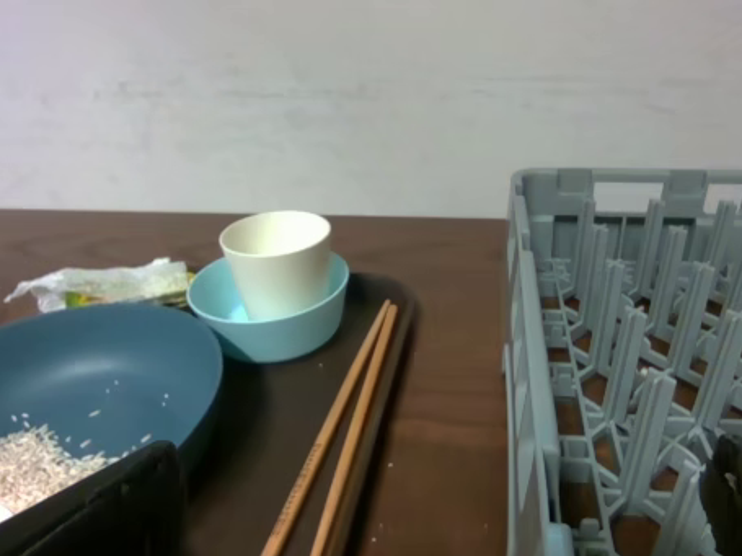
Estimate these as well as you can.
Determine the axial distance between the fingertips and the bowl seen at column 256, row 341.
Approx. 0.246m.
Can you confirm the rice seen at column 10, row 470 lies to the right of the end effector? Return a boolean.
False
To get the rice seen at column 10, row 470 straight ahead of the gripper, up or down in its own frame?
Down.
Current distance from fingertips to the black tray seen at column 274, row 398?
Approx. 0.283m.
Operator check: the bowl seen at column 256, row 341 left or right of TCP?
Left.
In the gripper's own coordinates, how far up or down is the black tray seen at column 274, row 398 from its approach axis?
Down 0.141m.
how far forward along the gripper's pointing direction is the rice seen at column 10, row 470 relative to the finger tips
Approx. 0.155m.
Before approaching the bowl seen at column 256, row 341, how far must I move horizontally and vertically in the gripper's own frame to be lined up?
Left 0.126m, then down 0.113m.
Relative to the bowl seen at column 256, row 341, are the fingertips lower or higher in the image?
Lower.
